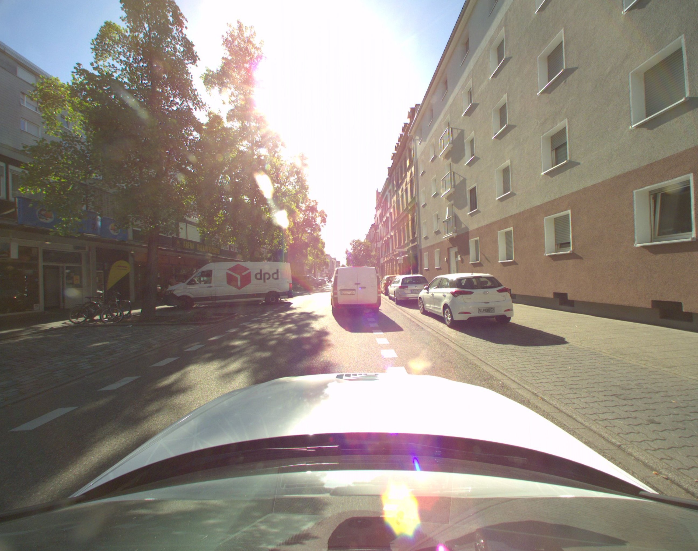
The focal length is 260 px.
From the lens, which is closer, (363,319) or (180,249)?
(363,319)

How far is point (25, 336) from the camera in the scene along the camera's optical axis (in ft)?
25.1

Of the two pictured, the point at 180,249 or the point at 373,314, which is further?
the point at 180,249

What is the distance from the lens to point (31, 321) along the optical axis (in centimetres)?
1023

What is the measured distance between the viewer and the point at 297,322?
8.63 meters

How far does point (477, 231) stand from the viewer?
13.9m

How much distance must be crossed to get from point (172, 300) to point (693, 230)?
718 inches

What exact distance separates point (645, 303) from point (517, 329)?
292cm

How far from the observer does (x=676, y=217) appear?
603 centimetres

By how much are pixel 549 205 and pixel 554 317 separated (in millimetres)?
3891

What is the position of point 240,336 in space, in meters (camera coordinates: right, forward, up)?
(-3.03, 7.00, -1.66)

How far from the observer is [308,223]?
4571cm

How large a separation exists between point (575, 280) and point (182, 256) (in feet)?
80.9

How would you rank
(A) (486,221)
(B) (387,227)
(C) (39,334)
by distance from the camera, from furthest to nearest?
(B) (387,227) → (A) (486,221) → (C) (39,334)

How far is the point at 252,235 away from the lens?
19857mm

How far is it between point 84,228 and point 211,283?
219 inches

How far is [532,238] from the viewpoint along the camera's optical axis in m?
9.84

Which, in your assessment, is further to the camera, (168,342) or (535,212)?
(535,212)

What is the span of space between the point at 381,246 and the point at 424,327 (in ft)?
157

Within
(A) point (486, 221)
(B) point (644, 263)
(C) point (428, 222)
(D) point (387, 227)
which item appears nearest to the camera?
(B) point (644, 263)

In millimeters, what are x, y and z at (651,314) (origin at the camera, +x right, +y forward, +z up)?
(7087, 6210, -950)

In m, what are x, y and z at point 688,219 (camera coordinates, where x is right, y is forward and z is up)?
(6.78, 5.29, 1.10)

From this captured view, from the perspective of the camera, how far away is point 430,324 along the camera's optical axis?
7941 millimetres
